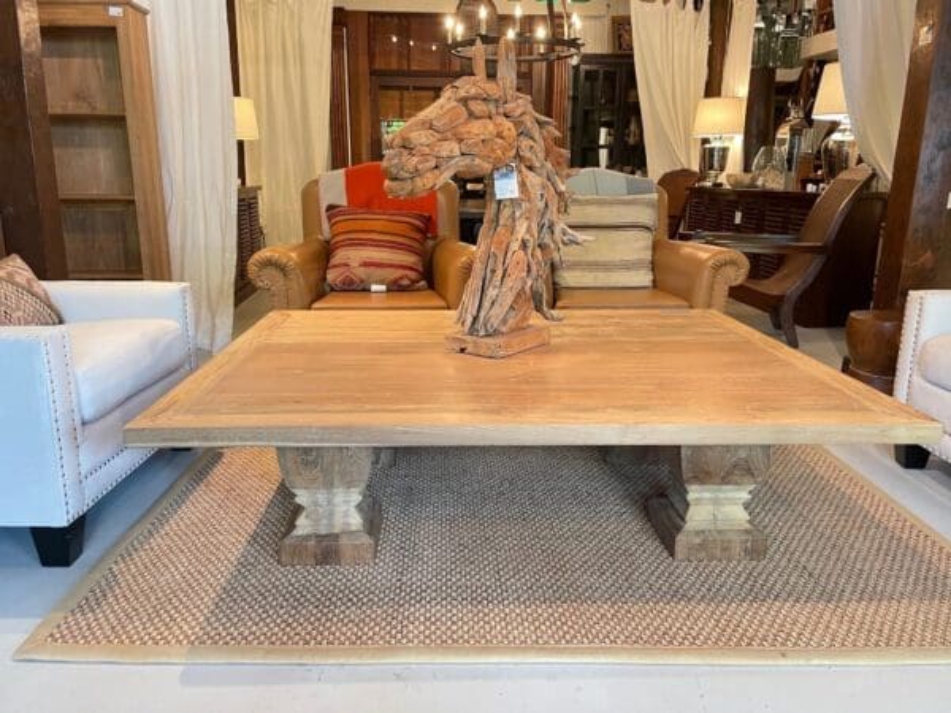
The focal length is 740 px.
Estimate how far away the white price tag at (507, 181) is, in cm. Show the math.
Endpoints: (508, 163), (508, 199)
True size ≈ 9.2 cm
Apparent size = 199 - 163 = 36 px
Depth = focal length * true size / apparent size = 740 * 9.2 / 36 = 189.1 cm
